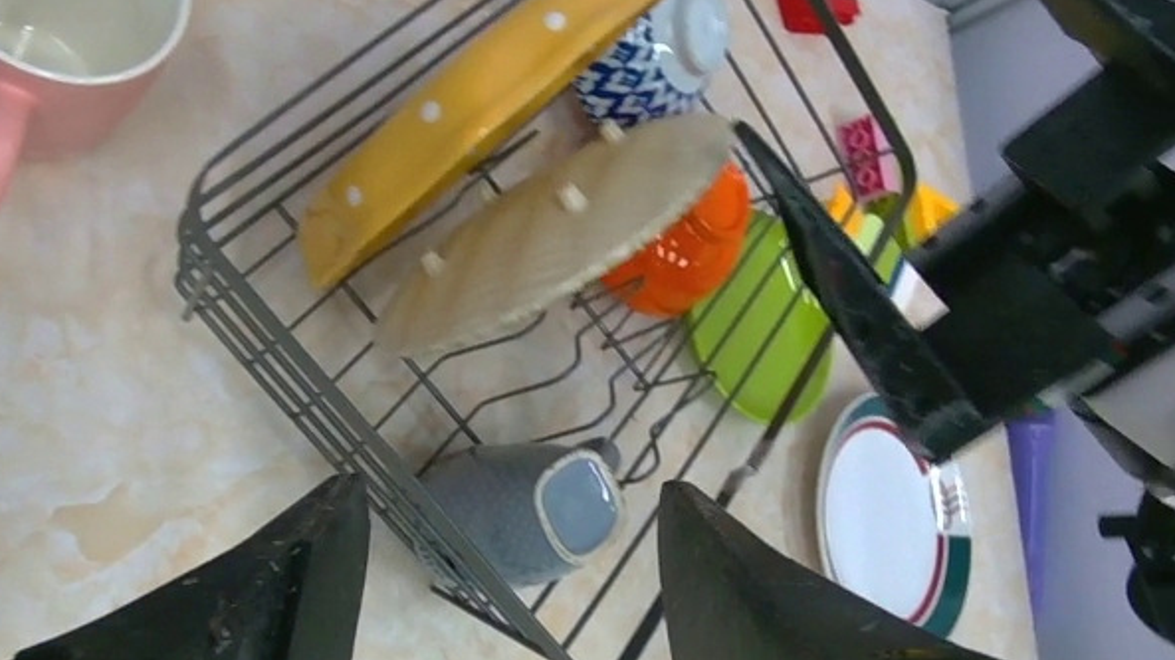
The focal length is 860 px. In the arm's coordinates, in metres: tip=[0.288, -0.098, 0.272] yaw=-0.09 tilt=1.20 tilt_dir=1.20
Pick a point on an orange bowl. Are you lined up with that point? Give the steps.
Orange bowl: pixel (682, 252)
Going straight down, the gripper lands at: (155, 560)
Error right in the picture: about 0.242 m
Error up in the picture: about 0.168 m
Picture right, in the arm's axes = (cos(yaw), sin(yaw)) = (cos(-0.09), sin(-0.09)) = (0.996, -0.090)
Picture up, in the arm's axes = (-sin(yaw), cos(yaw)) = (0.090, 0.996)
Move = error right * picture right + error up * picture up = 0.242 * (0.996, -0.090) + 0.168 * (0.090, 0.996) = (0.256, 0.146) m
Goal = tip + move = (0.288, -0.098) + (0.256, 0.146) = (0.544, 0.048) m
Distance to move = sqrt(0.256^2 + 0.146^2) = 0.295 m
Lined up (within 0.02 m)? 0.295 >= 0.02, so no
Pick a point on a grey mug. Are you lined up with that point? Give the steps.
Grey mug: pixel (555, 506)
Going straight down, the gripper lands at: (155, 560)
Error right in the picture: about 0.124 m
Error up in the picture: about 0.020 m
Picture right, in the arm's axes = (cos(yaw), sin(yaw)) = (cos(-0.09), sin(-0.09)) = (0.996, -0.090)
Picture up, in the arm's axes = (-sin(yaw), cos(yaw)) = (0.090, 0.996)
Move = error right * picture right + error up * picture up = 0.124 * (0.996, -0.090) + 0.020 * (0.090, 0.996) = (0.125, 0.009) m
Goal = tip + move = (0.288, -0.098) + (0.125, 0.009) = (0.413, -0.089) m
Distance to move = sqrt(0.125^2 + 0.009^2) = 0.125 m
Lined up (within 0.02 m)? 0.125 >= 0.02, so no
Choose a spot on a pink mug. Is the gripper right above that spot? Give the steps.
Pink mug: pixel (38, 16)
Going straight down, the gripper lands at: (155, 560)
Error right in the picture: about -0.072 m
Error up in the picture: about 0.207 m
Picture right, in the arm's axes = (cos(yaw), sin(yaw)) = (cos(-0.09), sin(-0.09)) = (0.996, -0.090)
Picture up, in the arm's axes = (-sin(yaw), cos(yaw)) = (0.090, 0.996)
Move = error right * picture right + error up * picture up = -0.072 * (0.996, -0.090) + 0.207 * (0.090, 0.996) = (-0.053, 0.213) m
Goal = tip + move = (0.288, -0.098) + (-0.053, 0.213) = (0.235, 0.115) m
Distance to move = sqrt((-0.053)^2 + 0.213^2) = 0.219 m
Lined up (within 0.02 m)? 0.219 >= 0.02, so no
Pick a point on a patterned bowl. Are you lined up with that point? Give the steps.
Patterned bowl: pixel (654, 44)
Going straight down, the gripper lands at: (155, 560)
Error right in the picture: about 0.214 m
Error up in the picture: about 0.278 m
Picture right, in the arm's axes = (cos(yaw), sin(yaw)) = (cos(-0.09), sin(-0.09)) = (0.996, -0.090)
Picture up, in the arm's axes = (-sin(yaw), cos(yaw)) = (0.090, 0.996)
Move = error right * picture right + error up * picture up = 0.214 * (0.996, -0.090) + 0.278 * (0.090, 0.996) = (0.238, 0.258) m
Goal = tip + move = (0.288, -0.098) + (0.238, 0.258) = (0.526, 0.160) m
Distance to move = sqrt(0.238^2 + 0.258^2) = 0.351 m
Lined up (within 0.02 m)? 0.351 >= 0.02, so no
